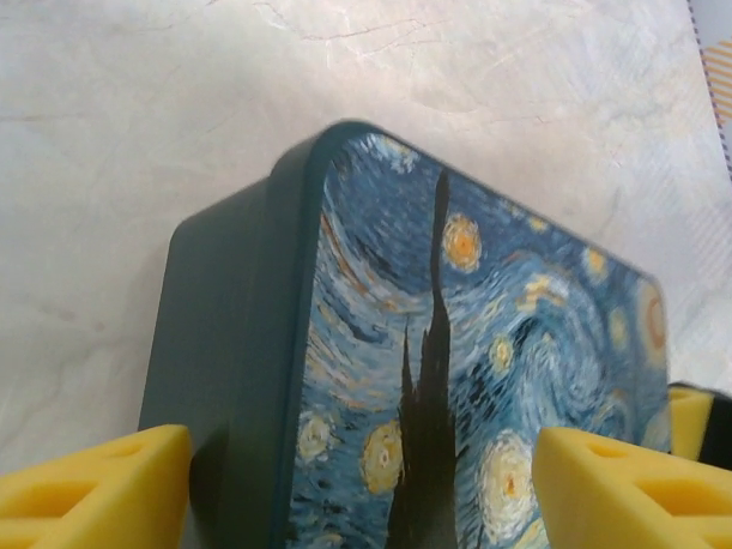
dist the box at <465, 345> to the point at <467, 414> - 0.014 m
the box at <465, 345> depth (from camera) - 0.099 m
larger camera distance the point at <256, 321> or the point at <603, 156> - the point at <603, 156>
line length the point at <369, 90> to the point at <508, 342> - 0.149 m
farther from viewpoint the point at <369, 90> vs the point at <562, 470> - the point at <369, 90>
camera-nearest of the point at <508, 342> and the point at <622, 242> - the point at <508, 342>
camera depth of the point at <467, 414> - 0.097 m
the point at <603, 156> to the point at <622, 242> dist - 0.063 m
